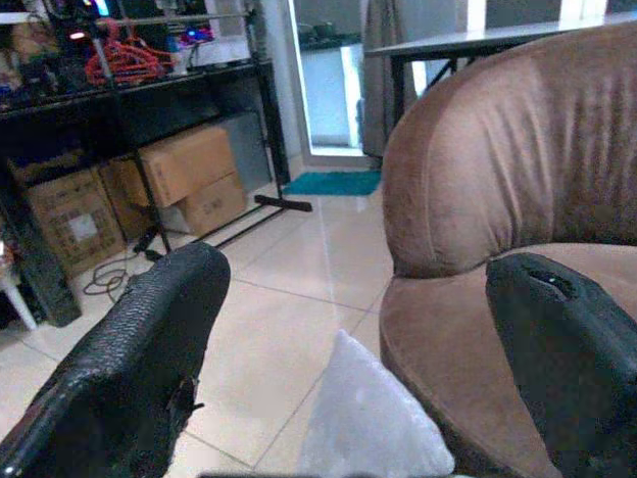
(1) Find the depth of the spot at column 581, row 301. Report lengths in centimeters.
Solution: 7.0 centimeters
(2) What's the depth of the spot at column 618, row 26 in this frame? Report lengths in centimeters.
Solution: 73.3 centimeters
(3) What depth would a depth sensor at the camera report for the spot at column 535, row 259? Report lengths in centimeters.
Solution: 8.6 centimeters
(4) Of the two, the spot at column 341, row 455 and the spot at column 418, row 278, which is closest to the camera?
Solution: the spot at column 341, row 455
